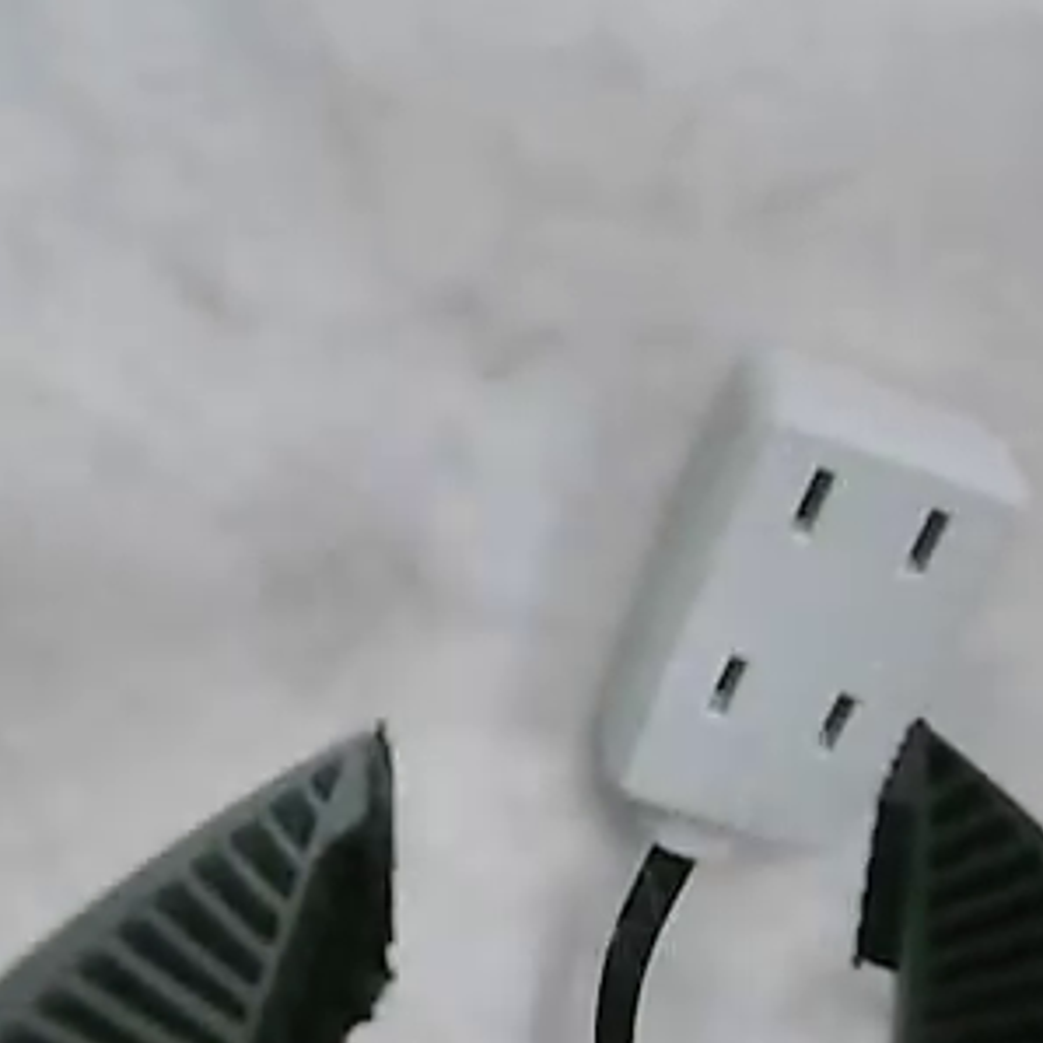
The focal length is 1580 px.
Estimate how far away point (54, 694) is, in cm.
18.6
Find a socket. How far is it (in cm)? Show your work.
Position in the image: (799, 603)
Edge pixels: (707, 825), (892, 398)
Apparent size = √((892 - 707)² + (825 - 398)²) = 465 px
Physical size ≈ 4.8 cm
Depth = focal length · physical size / apparent size = 1580 · 4.8 / 465 = 16.3 cm
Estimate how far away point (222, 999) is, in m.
0.10
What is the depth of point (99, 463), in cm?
17.6
